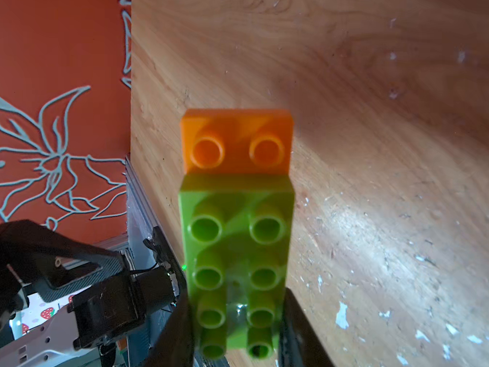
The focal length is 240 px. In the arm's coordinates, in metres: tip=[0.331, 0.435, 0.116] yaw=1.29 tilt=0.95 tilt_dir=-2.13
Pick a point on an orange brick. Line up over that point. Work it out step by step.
Orange brick: pixel (237, 139)
Spot straight below the gripper: (238, 302)
Error right in the picture ≈ 0.009 m
Error up in the picture ≈ 0.061 m
Picture right, in the arm's axes = (cos(yaw), sin(yaw)) = (cos(1.29), sin(1.29)) = (0.277, 0.961)
Picture up, in the arm's axes = (-sin(yaw), cos(yaw)) = (-0.961, 0.277)
Move = error right × picture right + error up × picture up = 0.009 × (0.277, 0.961) + 0.061 × (-0.961, 0.277) = (-0.056, 0.026) m
New position = tip + move = (0.331, 0.435) + (-0.056, 0.026) = (0.275, 0.461) m
Distance to move = √((-0.056)² + 0.026²) = 0.062 m
Lined up to begin with (within 0.02 m)? 0.062 ≥ 0.02, so no
